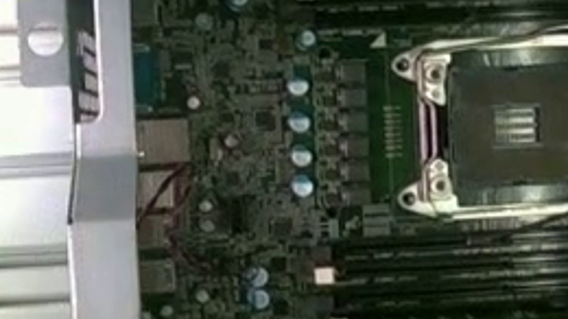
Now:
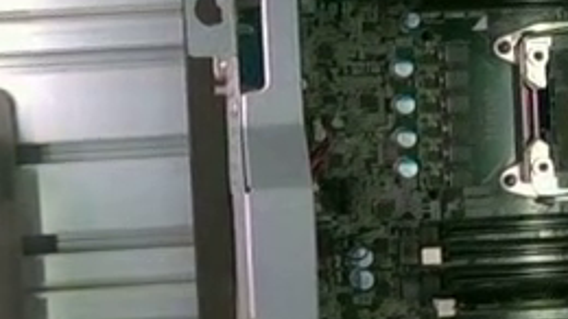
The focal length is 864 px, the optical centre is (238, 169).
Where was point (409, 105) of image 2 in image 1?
[304, 124]
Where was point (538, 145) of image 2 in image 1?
[436, 163]
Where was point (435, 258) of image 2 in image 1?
[328, 278]
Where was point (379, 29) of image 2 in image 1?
[275, 47]
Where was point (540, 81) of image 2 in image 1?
[439, 99]
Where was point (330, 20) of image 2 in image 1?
[227, 38]
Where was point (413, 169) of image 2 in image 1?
[308, 187]
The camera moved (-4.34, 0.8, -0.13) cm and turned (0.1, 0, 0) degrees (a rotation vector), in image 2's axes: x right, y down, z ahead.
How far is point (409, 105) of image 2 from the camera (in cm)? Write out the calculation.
Match in image 1: (304, 124)
Lens distortion: small
Corrected for the turn = (304, 124) rotated by (-0.1, 0, 0) degrees = (304, 126)
Disparity in x = 304 − 409 = -105 px
Pixels from centre = 304 − 238 = 66 px
Depth = (focal length × move right − pixels from centre × move ahead) / disparity = (864 × (-4.34) − 66 × (-0.13)) / (-105) = (-3749.76 − (-8.58)) / (-105) = -3741.18 / (-105) = 35.6 cm
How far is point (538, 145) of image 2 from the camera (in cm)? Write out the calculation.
Match in image 1: (436, 163)
Lens distortion: small
Corrected for the turn = (436, 163) rotated by (-0.1, 0, 0) degrees = (436, 165)
Disparity in x = 436 − 538 = -102 px
Pixels from centre = 436 − 238 = 198 px
Depth = (focal length × move right − pixels from centre × move ahead) / disparity = (864 × (-4.34) − 198 × (-0.13)) / (-102) = (-3749.76 − (-25.74)) / (-102) = -3724.02 / (-102) = 36.5 cm
